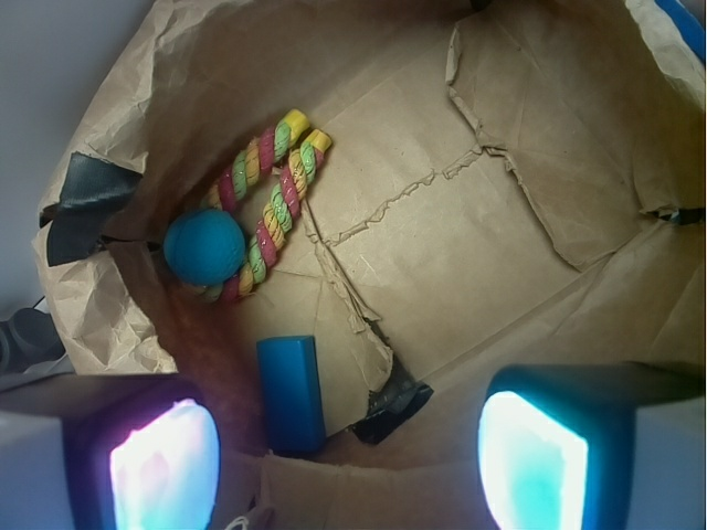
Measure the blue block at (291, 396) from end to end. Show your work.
Real size ≈ 6.8 cm
Edge pixels: (284, 336), (298, 451)
Size in the image = sqrt((298 - 284)^2 + (451 - 336)^2) = 116 px
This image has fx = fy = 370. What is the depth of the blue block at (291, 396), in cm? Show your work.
Depth = focal length * real size / size in the image = 370 * 6.8 / 116 = 21.7 cm
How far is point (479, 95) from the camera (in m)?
0.20
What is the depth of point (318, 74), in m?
0.21
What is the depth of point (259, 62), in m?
0.19
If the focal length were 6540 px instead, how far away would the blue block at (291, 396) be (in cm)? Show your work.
Depth = focal length * real size / size in the image = 6540 * 6.8 / 116 = 383.4 cm
